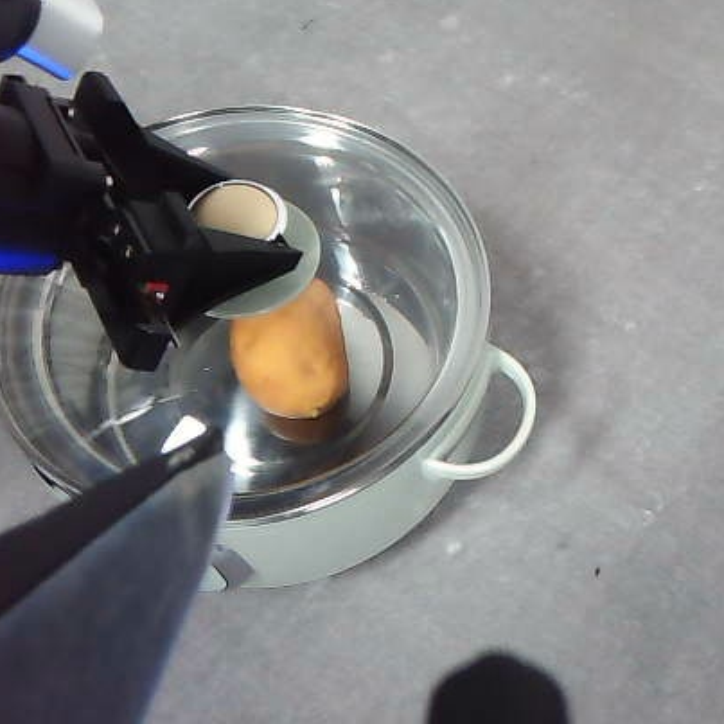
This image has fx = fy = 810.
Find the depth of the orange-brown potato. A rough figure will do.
Roughly 0.42 m.
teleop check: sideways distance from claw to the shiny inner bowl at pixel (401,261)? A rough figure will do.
0.05 m left, roughly.
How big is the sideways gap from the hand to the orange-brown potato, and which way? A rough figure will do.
0.10 m left, approximately.
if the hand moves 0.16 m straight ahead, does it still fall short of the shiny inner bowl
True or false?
true
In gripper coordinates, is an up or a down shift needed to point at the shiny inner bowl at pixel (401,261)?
It's down in the gripper's frame.
